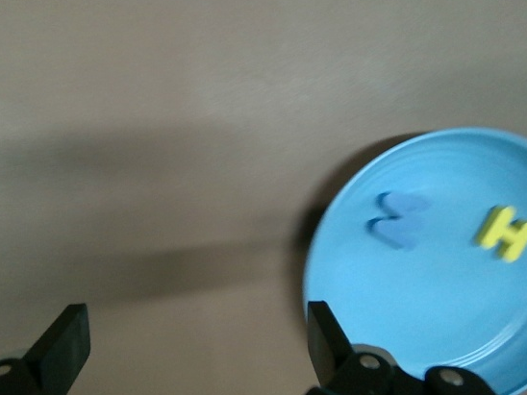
right shift needed to reach the blue plate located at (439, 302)? yes
Along the approach vector, what's the offset from the TCP to the blue plate? Give it in millimeters. Leave out the unit. 94
